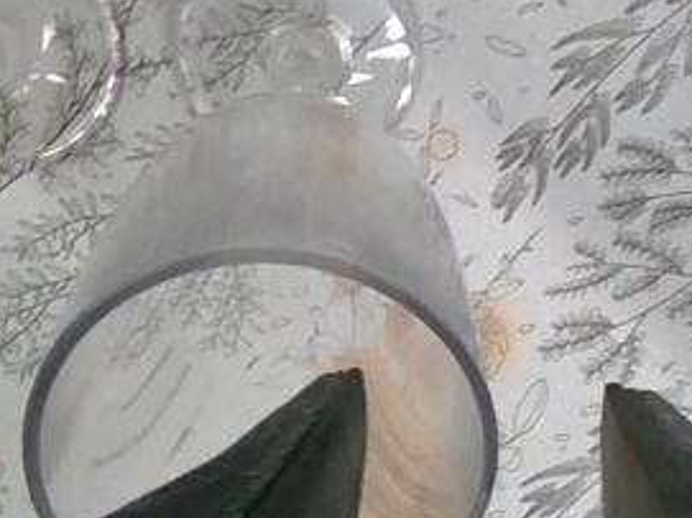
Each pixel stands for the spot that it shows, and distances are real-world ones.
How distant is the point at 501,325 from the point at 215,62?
118 millimetres

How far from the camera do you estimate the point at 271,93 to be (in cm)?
32.5

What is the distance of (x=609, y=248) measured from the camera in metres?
0.34

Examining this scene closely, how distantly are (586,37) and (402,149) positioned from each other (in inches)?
2.57

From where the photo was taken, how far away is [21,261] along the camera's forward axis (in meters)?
0.34

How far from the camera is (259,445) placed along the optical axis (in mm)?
120

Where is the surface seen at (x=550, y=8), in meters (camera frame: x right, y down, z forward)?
(0.062, -0.075, 0.324)

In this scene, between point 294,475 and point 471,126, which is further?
point 471,126

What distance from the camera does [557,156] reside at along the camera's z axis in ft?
1.10

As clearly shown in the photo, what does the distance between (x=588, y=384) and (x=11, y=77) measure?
0.20 metres

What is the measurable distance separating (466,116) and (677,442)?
0.23 m

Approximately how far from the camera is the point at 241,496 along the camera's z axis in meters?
0.10

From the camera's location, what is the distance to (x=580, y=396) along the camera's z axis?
0.35m

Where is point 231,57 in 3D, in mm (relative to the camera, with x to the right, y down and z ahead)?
(-32, -58, 323)

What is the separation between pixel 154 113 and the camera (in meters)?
0.33

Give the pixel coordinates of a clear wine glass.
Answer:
(261, 302)
